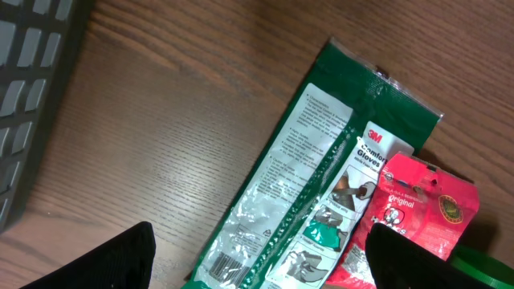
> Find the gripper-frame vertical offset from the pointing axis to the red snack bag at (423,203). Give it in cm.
8.8 centimetres down.
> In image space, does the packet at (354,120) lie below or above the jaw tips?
Above.
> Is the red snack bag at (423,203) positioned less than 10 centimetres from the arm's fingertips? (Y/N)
N.
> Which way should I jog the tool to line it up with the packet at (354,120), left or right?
Right.
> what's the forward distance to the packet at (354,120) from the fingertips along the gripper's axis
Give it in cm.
16.5 centimetres.
